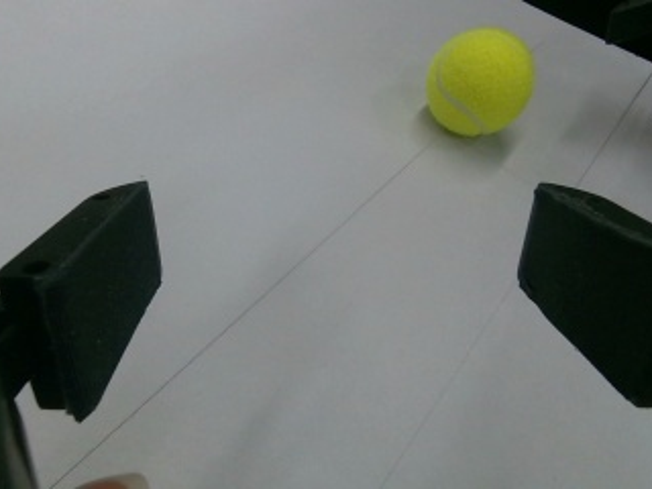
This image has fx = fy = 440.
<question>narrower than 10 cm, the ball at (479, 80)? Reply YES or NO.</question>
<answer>YES</answer>
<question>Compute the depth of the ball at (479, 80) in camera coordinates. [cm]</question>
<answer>Estimated at 26.3 cm.</answer>
